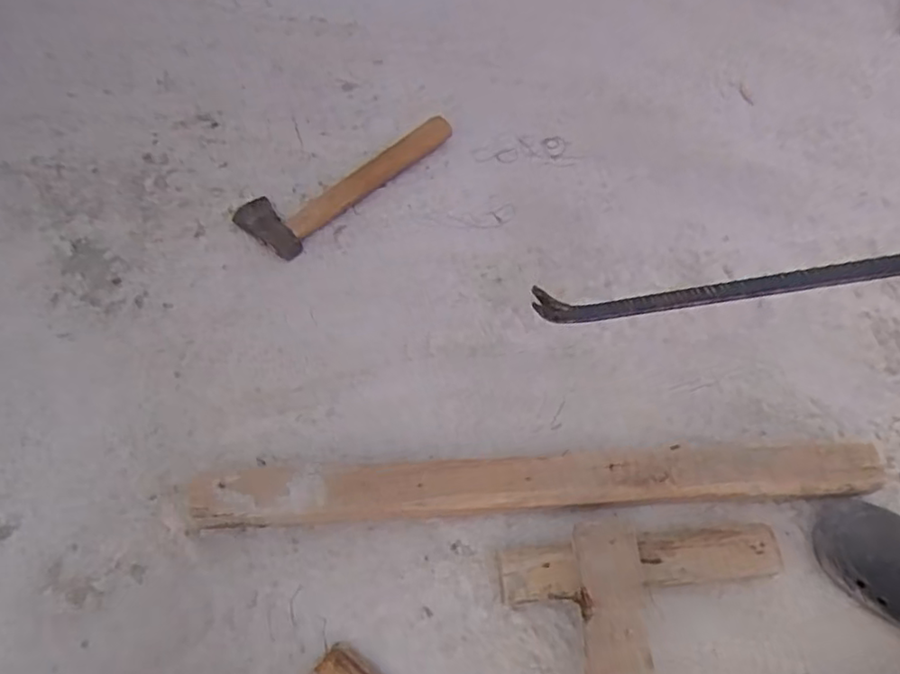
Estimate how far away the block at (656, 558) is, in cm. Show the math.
Opposite edges: (500, 578), (778, 545)
Real span parallel to the image plane: about 30.2 cm
Apparent span = sqrt((778 - 500)^2 + (578 - 545)^2) = 280 px
Focal length: about 650 px
Distance = focal length * real span / apparent span = 650 * 30.2 / 280 = 70.1 cm
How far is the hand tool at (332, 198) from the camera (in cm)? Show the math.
Opposite edges: (238, 226), (452, 128)
Real span parallel to the image plane: about 34.8 cm
Apparent span = sqrt((452 - 238)^2 + (226 - 128)^2) = 235 px
Distance = focal length * real span / apparent span = 650 * 34.8 / 235 = 96.3 cm
